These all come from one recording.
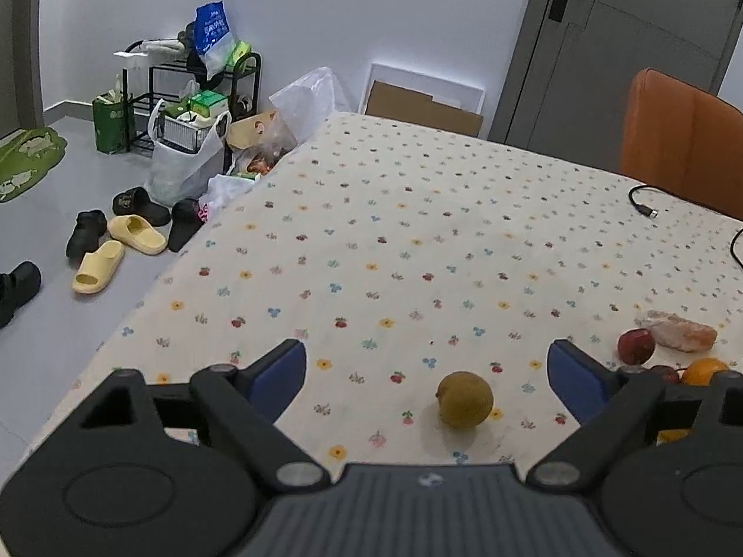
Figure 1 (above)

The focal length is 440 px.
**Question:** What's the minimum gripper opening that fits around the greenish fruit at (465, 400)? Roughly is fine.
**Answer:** 1 inch

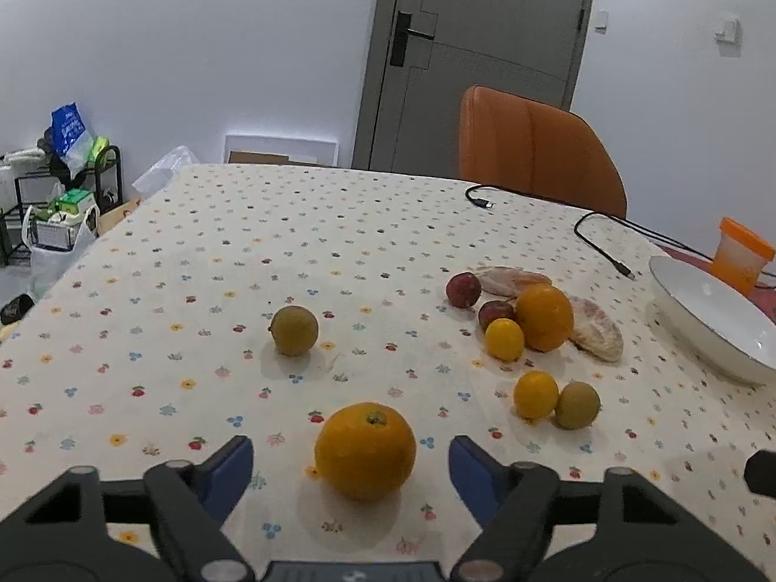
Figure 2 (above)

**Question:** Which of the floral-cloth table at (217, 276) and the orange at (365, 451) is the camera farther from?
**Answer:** the floral-cloth table

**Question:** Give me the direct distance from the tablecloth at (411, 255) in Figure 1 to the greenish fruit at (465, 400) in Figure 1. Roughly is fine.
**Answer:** 5 inches

